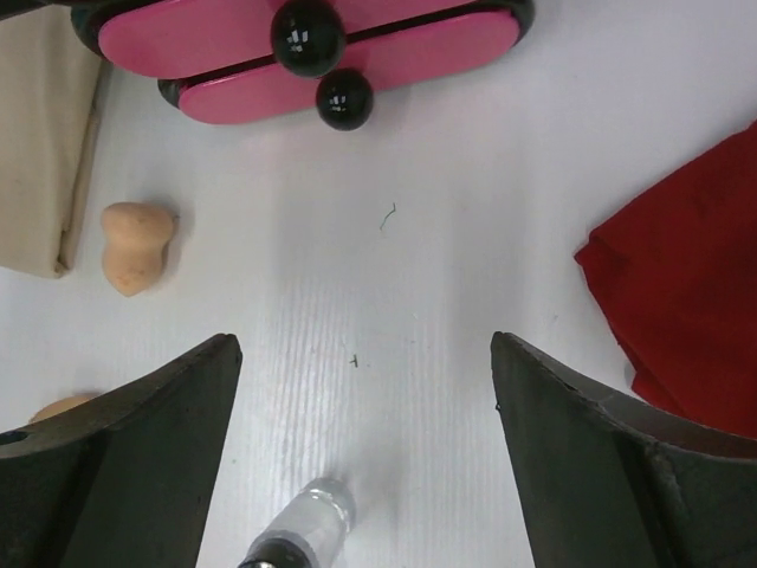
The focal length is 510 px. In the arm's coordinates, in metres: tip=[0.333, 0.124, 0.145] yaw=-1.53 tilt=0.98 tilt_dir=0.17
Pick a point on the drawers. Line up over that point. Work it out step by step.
Drawers: at (306, 49)
Spot straight below the gripper: (413, 334)
Gap right in the image ≈ -0.029 m
Gap up in the image ≈ 0.113 m
Image right, in the arm's axes = (cos(yaw), sin(yaw)) = (cos(-1.53), sin(-1.53)) = (0.041, -0.999)
Image up, in the arm's axes = (-sin(yaw), cos(yaw)) = (0.999, 0.041)
Move = gap right · image right + gap up · image up = -0.029 · (0.041, -0.999) + 0.113 · (0.999, 0.041) = (0.112, 0.034) m
Goal = tip + move = (0.333, 0.124) + (0.112, 0.034) = (0.445, 0.158) m
Distance to move = √(0.112² + 0.034²) = 0.117 m
Lined up already (within 0.02 m)? 0.117 ≥ 0.02, so no
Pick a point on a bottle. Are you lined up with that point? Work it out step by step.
Bottle: at (298, 534)
Spot straight below the gripper: (413, 334)
Gap right in the image ≈ -0.045 m
Gap up in the image ≈ -0.087 m
Image right, in the arm's axes = (cos(yaw), sin(yaw)) = (cos(-1.53), sin(-1.53)) = (0.041, -0.999)
Image up, in the arm's axes = (-sin(yaw), cos(yaw)) = (0.999, 0.041)
Move = gap right · image right + gap up · image up = -0.045 · (0.041, -0.999) + (-0.087) · (0.999, 0.041) = (-0.089, 0.041) m
Goal = tip + move = (0.333, 0.124) + (-0.089, 0.041) = (0.244, 0.165) m
Distance to move = √((-0.089)² + 0.041²) = 0.098 m
Lined up (within 0.02 m)? 0.098 ≥ 0.02, so no
